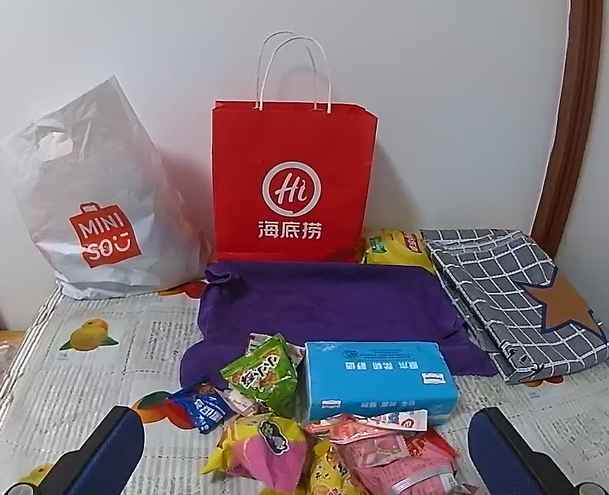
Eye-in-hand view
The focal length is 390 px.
- camera range to the snack packets at pixel 333,468 (mm): 279
- more distant of the red paper bag at pixel 292,182 / the blue tissue pack at pixel 381,382: red paper bag
- spatial distance the snack packets at pixel 333,468 to the surface at 488,25 (mm): 750
- the blue tissue pack at pixel 381,382 distance from the surface at 518,17 (mm): 720
- the surface at 386,148 to the red paper bag at pixel 292,182 dist (mm): 221
- sensor-to-surface at 524,352 distance (mm): 444
